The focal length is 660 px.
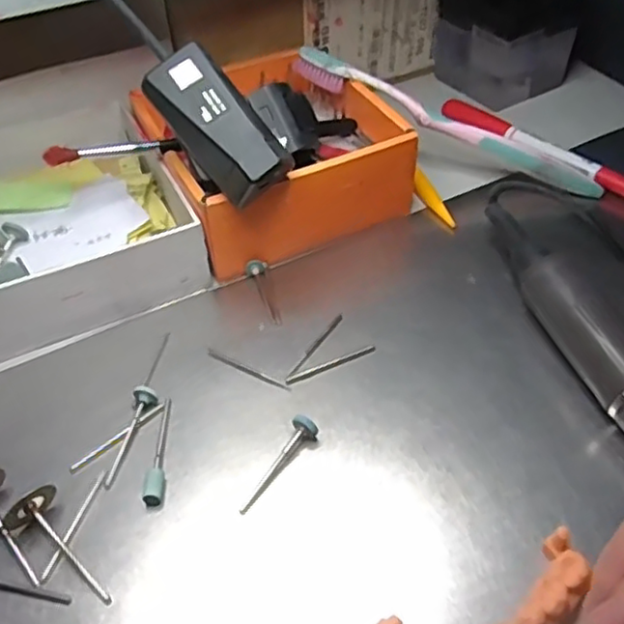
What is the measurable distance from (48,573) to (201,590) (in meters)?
0.054

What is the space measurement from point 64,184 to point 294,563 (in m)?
0.237

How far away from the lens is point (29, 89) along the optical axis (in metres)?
0.374

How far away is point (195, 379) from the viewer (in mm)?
288

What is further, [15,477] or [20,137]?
[20,137]

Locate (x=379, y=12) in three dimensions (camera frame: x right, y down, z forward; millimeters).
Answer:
(44, -195, 429)

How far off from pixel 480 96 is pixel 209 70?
0.238 metres

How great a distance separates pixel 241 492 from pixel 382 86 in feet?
0.781

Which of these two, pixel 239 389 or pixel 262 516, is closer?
pixel 262 516

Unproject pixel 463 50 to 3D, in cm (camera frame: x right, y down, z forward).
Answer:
(10.2, -17.7, 44.6)

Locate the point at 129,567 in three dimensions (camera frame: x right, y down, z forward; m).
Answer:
(-0.064, 0.090, 0.231)

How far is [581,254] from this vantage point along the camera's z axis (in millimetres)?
340

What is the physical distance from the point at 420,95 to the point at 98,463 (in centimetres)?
35.5

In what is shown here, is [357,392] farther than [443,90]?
No

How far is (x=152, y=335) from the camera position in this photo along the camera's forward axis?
309 millimetres

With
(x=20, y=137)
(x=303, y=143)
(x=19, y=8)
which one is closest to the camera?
(x=19, y=8)

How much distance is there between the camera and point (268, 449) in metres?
0.262

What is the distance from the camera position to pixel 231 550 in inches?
9.21

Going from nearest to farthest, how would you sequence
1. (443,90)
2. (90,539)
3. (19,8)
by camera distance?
(90,539) < (19,8) < (443,90)

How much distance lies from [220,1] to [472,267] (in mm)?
210

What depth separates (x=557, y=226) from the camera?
13.99 inches

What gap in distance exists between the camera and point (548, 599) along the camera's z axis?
0.206 metres

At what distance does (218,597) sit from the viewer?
223 millimetres
